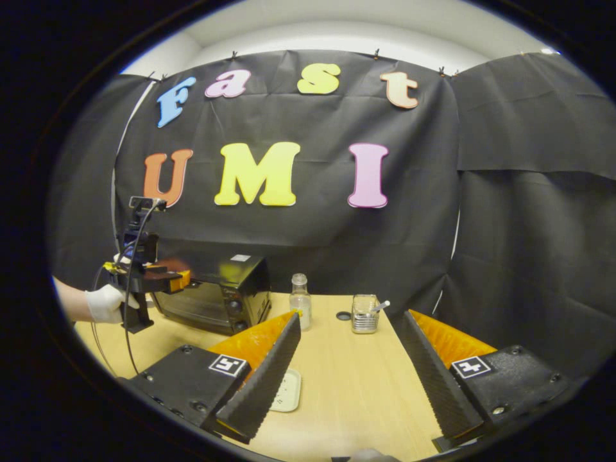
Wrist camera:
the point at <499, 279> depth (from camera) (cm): 44
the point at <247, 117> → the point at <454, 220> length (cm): 100
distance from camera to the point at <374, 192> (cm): 72
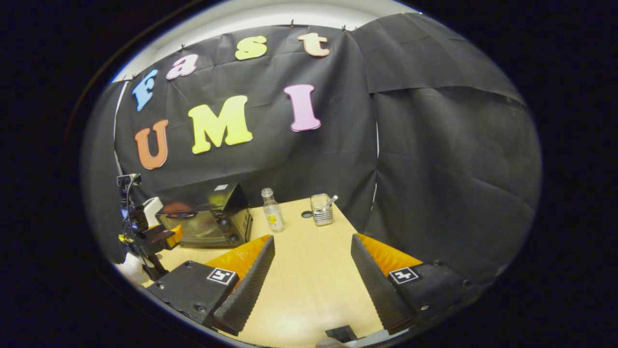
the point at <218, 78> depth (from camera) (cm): 52
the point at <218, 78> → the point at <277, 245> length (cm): 92
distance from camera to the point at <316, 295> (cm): 27
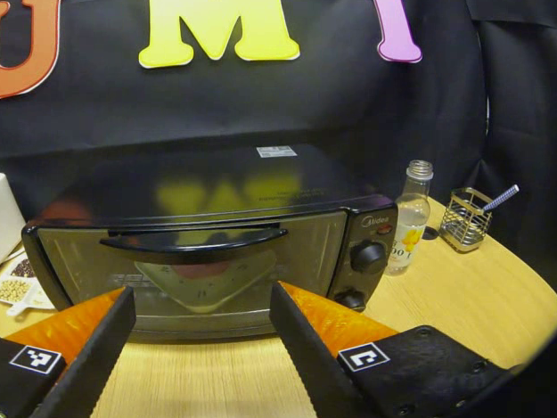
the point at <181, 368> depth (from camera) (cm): 24
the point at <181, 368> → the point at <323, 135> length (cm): 52
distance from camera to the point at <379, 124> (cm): 61
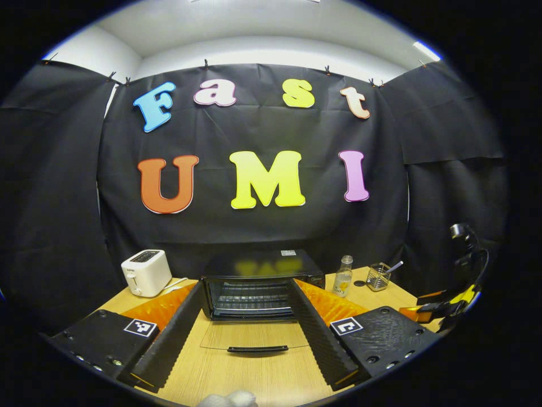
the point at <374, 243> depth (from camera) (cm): 83
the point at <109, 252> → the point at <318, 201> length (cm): 107
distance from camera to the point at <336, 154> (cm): 82
